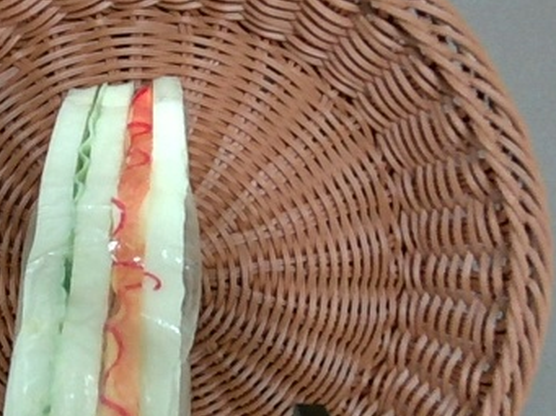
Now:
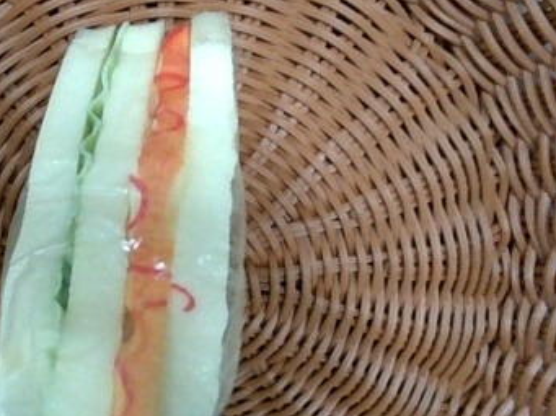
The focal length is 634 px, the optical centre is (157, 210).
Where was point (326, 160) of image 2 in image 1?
[258, 186]
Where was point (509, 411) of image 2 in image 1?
[404, 379]
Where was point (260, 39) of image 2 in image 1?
[206, 95]
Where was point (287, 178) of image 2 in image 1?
[229, 199]
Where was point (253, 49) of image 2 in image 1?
[201, 103]
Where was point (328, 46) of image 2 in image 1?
[258, 100]
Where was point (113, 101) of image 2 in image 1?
[97, 143]
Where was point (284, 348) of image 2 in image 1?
[230, 331]
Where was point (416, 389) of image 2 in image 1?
[334, 363]
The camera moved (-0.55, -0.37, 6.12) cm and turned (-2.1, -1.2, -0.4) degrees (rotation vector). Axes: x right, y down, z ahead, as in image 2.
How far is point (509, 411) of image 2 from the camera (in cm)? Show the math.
Same point in image 1: (404, 379)
Lens distortion: small
Corrected for the turn = (404, 379) rotated by (2.1, 1.2, 0.4) degrees = (416, 357)
Parallax in x = 416 − 509 = -93 px
Pixels from centre = 416 − 157 = 259 px
Depth = (focal length × move right − pixels from centre × move ahead) ÷ parallax = (634 × (-0.55) − 259 × 6.12) ÷ (-93) = (-348.7 − 1585.08) ÷ (-93) = -1933.78 ÷ (-93) = 20.8 cm
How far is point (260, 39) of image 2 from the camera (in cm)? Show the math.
Same point in image 1: (206, 95)
Lens distortion: small
Corrected for the turn = (206, 95) rotated by (2.1, 1.2, 0.4) degrees = (221, 71)
Parallax in x = 221 − 260 = -39 px
Pixels from centre = 221 − 157 = 64 px
Depth = (focal length × move right − pixels from centre × move ahead) ÷ parallax = (634 × (-0.55) − 64 × 6.12) ÷ (-39) = (-348.7 − 391.68) ÷ (-39) = -740.38 ÷ (-39) = 19.0 cm
